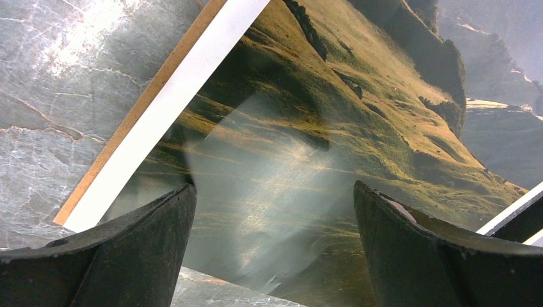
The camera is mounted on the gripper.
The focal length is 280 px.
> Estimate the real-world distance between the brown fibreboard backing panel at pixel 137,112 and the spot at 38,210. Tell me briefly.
About 75 millimeters, straight-line.
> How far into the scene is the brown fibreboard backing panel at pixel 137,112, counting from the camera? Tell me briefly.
About 125 millimeters.
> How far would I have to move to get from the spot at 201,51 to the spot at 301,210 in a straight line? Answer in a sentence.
I'd say 116 millimeters.
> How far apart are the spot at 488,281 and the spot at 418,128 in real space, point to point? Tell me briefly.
Roughly 132 millimeters in a straight line.
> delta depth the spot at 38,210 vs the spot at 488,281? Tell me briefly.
Just about 83 millimeters.
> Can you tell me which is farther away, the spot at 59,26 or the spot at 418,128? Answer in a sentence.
The more distant is the spot at 418,128.
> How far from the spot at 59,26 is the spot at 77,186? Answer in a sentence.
My estimate is 75 millimeters.
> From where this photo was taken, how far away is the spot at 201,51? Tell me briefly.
About 118 millimeters.
